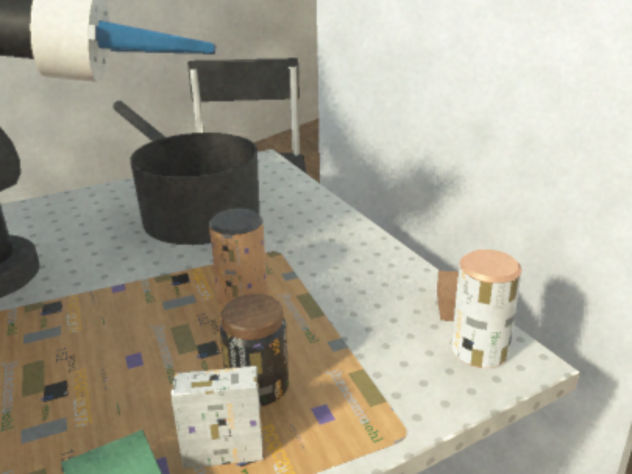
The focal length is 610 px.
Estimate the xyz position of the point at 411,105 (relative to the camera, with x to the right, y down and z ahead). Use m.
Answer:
(0.164, -0.227, 1.034)

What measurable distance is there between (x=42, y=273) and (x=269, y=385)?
0.44 metres

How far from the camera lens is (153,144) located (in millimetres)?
1033

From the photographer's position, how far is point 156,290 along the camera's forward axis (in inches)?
33.25

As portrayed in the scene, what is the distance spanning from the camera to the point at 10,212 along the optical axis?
41.95 inches

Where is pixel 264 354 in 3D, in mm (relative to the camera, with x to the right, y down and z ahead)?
(-50, 116, 612)

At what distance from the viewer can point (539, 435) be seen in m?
0.96

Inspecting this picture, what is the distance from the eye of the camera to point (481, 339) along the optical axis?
0.67 m

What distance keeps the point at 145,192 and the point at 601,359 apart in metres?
0.69

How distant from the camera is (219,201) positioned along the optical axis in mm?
929

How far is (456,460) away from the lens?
119.9 centimetres

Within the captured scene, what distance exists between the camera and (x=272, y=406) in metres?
0.65

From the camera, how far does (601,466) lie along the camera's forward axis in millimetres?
858

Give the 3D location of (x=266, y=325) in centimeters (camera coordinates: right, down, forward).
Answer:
(-4.8, 8.5, 60.2)
